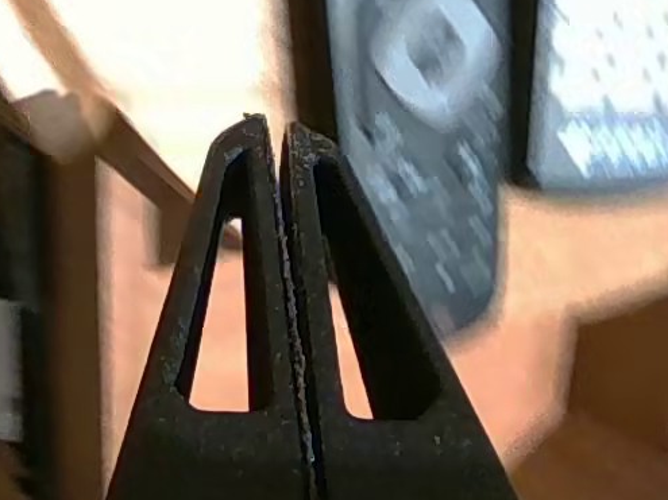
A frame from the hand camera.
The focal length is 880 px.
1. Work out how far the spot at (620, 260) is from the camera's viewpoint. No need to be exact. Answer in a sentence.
The camera is 28 cm from the spot at (620, 260).
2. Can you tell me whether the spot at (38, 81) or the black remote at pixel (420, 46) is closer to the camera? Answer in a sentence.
The closer one is the spot at (38, 81).
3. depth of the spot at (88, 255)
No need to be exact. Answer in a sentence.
Its depth is about 24 cm.
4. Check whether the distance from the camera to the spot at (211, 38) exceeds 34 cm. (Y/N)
N
